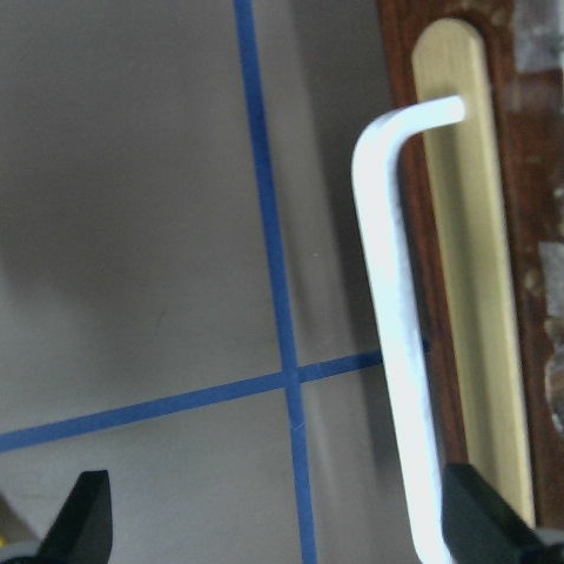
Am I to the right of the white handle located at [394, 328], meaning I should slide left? No.
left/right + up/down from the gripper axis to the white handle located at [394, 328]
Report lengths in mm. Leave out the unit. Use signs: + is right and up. 39, 42
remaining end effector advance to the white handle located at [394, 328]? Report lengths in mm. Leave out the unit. 16
